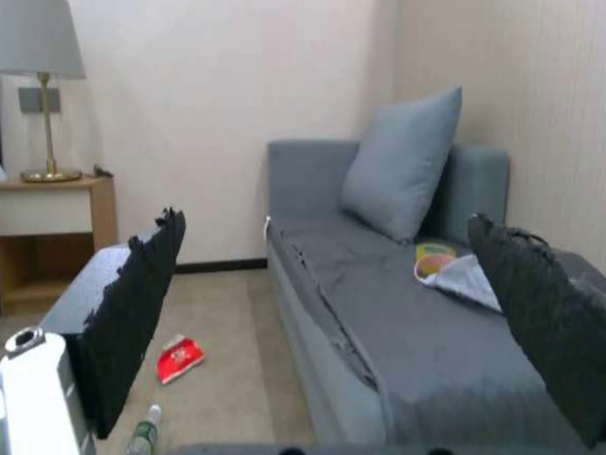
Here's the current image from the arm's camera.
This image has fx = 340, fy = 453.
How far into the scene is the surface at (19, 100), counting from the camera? 5.3 ft
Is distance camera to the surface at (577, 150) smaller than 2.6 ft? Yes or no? No
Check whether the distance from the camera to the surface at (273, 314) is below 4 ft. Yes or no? No
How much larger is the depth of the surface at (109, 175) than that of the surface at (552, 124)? 2.0 ft
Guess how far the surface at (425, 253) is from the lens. 3.5 ft
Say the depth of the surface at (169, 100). 5.8 ft
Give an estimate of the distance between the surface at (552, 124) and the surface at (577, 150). 0.4 ft
